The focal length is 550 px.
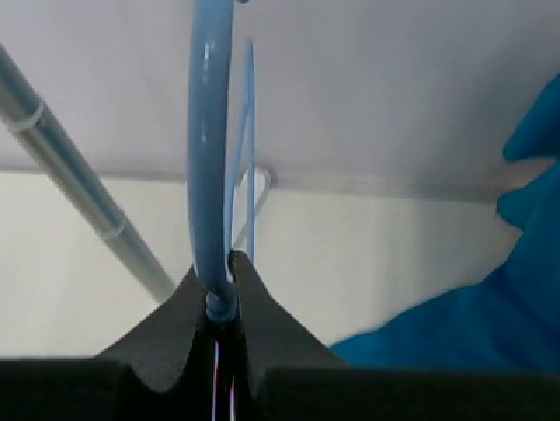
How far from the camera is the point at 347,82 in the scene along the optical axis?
497 millimetres

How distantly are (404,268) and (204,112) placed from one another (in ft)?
1.745

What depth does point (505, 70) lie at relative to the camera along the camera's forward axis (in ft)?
1.517

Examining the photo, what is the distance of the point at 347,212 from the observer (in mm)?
627

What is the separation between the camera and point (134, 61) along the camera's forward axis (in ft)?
1.640

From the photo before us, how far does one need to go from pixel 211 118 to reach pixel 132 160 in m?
0.604

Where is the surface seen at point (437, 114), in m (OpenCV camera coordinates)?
(0.145, -0.090, 0.522)

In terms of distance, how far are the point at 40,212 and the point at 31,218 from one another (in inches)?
0.50

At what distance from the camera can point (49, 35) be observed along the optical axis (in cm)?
47.9

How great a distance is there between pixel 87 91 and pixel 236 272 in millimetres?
482

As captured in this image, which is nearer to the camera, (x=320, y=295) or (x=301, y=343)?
(x=301, y=343)

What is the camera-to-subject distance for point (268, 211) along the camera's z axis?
639mm

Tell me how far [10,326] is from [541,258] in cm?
55.2

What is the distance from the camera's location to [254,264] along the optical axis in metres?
0.610

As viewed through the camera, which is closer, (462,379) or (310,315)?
(462,379)

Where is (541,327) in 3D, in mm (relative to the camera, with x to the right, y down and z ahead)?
(233, 105, 515)

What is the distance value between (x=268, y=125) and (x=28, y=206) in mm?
341

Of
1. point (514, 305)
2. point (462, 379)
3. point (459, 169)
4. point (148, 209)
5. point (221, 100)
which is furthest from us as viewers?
point (148, 209)

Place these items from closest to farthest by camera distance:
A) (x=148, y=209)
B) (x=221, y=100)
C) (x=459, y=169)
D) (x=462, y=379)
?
(x=462, y=379)
(x=221, y=100)
(x=459, y=169)
(x=148, y=209)

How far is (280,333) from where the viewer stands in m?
0.092

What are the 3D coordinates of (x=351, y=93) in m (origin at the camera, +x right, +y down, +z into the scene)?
(0.065, -0.108, 0.508)

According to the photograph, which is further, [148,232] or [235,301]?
[148,232]

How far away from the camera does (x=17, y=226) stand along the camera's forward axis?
66.8cm
